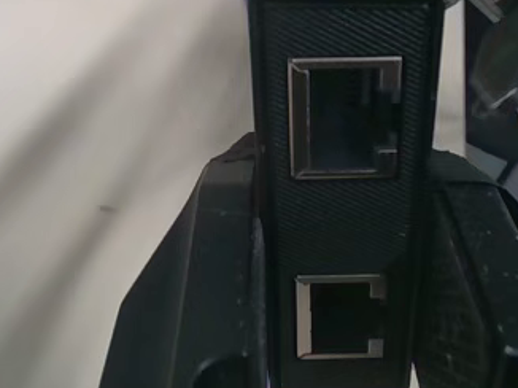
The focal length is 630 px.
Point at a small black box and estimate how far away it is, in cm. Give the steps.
Position in the image: (347, 11)
Endpoints: (259, 151), (429, 151)
Size in the image = 429 − 259 = 170 px
True size ≈ 2.0 cm
Distance = focal length × true size / size in the image = 630 × 2.0 / 170 = 7.4 cm
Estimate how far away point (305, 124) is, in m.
0.073
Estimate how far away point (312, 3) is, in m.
0.070
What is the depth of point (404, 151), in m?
0.074
